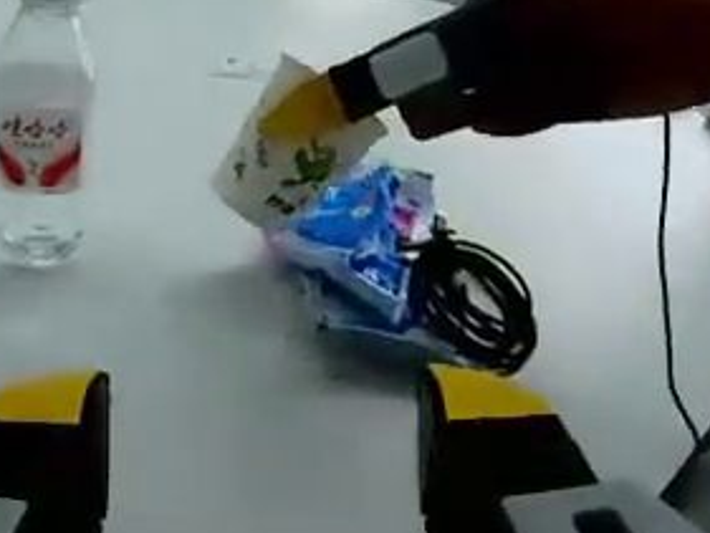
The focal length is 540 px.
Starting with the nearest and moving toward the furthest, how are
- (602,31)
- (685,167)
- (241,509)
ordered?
(602,31), (241,509), (685,167)

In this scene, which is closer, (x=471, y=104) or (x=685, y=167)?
(x=471, y=104)

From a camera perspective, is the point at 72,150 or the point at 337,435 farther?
the point at 337,435

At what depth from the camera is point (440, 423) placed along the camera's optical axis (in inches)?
3.80

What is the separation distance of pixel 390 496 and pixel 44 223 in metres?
0.235

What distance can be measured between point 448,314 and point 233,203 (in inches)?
6.38

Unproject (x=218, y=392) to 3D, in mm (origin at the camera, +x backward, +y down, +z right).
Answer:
(-273, 69, -69)

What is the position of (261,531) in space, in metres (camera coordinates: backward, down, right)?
(-0.226, 0.126, -0.037)

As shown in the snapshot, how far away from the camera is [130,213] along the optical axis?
13.44 inches

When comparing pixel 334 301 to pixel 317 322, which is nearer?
pixel 317 322

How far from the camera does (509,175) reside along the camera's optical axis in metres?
0.597

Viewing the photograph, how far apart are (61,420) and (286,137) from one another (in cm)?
18.1

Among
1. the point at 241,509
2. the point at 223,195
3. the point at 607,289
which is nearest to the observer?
the point at 241,509

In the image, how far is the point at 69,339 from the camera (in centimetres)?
25.7

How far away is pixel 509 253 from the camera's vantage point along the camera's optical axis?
47.2cm

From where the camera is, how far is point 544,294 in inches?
17.38

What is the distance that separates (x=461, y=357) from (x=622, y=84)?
0.630 feet

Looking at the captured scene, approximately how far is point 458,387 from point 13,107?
0.726ft

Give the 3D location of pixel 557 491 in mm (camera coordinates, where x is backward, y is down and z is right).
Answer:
(-73, 36, 32)

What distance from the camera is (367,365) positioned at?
1.063 feet

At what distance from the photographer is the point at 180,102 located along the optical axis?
472 millimetres

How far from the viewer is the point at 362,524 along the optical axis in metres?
0.246

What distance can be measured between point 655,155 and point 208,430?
95.8cm
